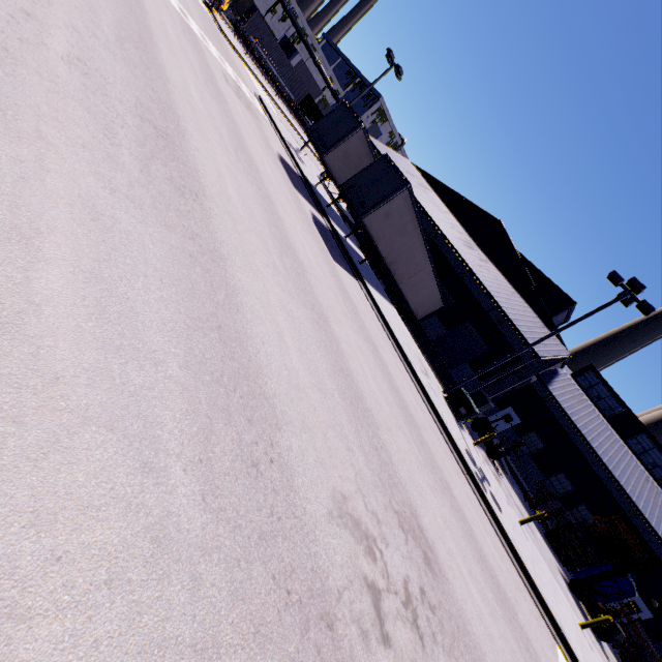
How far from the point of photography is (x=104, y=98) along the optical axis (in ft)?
18.3

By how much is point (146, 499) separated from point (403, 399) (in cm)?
950

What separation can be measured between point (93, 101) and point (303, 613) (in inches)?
295

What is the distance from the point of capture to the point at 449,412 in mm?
16297

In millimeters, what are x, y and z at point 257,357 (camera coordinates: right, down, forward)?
(-1123, 401, 5027)

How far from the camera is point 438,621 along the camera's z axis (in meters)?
5.13

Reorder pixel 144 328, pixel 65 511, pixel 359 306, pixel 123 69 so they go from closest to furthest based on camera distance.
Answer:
1. pixel 65 511
2. pixel 144 328
3. pixel 123 69
4. pixel 359 306

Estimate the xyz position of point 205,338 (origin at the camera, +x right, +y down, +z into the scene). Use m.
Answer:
(-1.61, 0.10, 4.25)

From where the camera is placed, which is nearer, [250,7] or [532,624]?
[532,624]

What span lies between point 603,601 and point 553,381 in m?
13.6

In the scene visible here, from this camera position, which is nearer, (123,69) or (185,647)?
(185,647)

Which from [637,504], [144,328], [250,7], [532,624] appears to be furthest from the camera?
[250,7]

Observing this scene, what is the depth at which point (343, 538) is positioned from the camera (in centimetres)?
434

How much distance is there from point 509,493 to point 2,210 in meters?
23.2

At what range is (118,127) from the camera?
541cm

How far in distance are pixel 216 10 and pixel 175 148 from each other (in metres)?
45.0

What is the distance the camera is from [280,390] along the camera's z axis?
5.07m

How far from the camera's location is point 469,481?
1227 centimetres

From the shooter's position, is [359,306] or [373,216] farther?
[373,216]

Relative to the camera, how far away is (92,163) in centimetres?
432

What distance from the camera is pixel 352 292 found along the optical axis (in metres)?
14.1

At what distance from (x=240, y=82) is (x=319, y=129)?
8755mm

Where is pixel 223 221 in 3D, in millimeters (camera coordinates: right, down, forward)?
(-2220, -2263, 6863)
